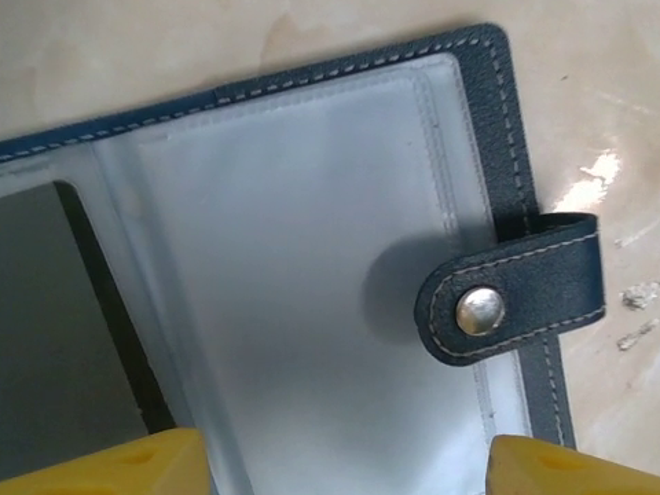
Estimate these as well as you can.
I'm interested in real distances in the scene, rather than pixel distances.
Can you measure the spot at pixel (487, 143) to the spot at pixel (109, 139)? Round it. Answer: 7 centimeters
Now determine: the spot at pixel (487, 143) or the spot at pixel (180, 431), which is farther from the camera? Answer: the spot at pixel (487, 143)
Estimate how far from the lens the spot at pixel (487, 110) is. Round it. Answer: 11 centimeters
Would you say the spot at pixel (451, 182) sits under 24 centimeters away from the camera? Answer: yep
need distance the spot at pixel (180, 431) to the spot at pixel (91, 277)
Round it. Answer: 3 centimeters
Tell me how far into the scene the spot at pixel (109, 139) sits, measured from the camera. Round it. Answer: 10 centimeters
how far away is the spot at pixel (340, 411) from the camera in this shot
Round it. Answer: 11 centimeters
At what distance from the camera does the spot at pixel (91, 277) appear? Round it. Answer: 10 centimeters
